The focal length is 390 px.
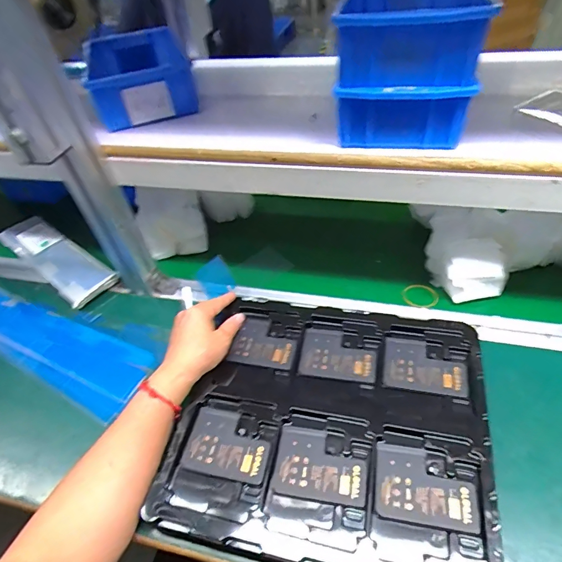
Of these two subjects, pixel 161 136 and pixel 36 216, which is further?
pixel 36 216

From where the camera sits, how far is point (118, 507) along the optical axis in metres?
0.373

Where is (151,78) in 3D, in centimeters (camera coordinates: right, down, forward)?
(-16.5, -25.8, 50.2)

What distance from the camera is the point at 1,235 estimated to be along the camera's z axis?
0.729 m

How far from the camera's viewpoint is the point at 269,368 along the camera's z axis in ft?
1.580

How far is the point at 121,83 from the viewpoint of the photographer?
0.466 meters

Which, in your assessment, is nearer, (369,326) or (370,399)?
(370,399)

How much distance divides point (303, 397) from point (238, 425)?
78mm

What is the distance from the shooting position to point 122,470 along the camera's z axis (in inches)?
15.02

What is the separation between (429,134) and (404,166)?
0.038m

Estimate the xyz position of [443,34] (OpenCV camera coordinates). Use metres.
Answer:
(0.134, -0.203, 0.325)

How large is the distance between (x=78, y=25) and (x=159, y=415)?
1.571m

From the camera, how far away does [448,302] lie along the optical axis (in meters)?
0.558

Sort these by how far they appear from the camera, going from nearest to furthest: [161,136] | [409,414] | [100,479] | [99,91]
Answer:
[100,479] < [409,414] < [99,91] < [161,136]

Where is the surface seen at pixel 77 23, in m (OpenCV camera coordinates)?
(-0.720, -0.909, 1.393)

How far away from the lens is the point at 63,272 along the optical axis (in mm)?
667

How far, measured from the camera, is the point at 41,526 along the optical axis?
359mm

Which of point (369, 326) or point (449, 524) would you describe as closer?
point (449, 524)

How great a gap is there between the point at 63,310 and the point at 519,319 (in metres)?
0.668

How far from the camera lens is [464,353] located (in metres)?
0.462

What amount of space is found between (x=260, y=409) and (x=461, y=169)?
333 mm

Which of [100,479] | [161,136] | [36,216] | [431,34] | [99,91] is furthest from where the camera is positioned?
[36,216]
